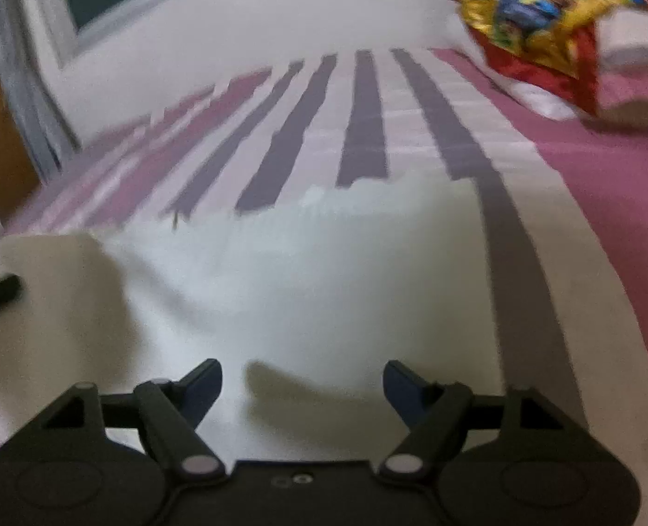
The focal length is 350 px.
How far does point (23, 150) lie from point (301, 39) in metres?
1.416

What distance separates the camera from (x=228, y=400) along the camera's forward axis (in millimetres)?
174

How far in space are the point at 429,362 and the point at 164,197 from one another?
1.246 ft

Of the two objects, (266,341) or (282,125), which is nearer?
(266,341)

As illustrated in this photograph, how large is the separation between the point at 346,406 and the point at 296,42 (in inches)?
44.01

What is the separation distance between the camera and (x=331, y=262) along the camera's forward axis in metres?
0.237

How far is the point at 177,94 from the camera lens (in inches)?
42.36

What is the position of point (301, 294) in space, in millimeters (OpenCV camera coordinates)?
(-15, 20, 221)

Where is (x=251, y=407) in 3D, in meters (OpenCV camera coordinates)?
(-0.038, 0.076, 0.168)

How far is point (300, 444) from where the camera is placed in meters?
0.149

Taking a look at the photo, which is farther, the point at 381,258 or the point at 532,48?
the point at 532,48

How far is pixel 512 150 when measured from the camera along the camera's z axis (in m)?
0.318

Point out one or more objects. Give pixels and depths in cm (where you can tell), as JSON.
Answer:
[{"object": "sheet", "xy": [359, 122], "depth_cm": 44.5}, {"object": "white garment", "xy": [304, 270], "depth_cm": 23.8}, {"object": "white pillow", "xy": [638, 33]}]

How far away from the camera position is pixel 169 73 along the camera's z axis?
1.023 metres

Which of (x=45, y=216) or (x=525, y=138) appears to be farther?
(x=45, y=216)

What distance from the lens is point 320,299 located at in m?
0.215

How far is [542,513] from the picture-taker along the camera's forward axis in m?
0.036

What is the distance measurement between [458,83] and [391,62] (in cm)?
27.6
